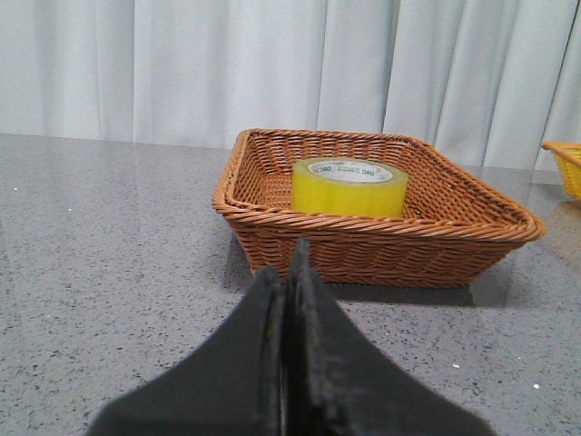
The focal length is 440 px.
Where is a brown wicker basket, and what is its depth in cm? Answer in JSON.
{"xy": [272, 177], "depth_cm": 59.2}
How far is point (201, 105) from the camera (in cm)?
76.3
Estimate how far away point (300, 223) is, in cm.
29.3
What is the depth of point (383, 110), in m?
0.77
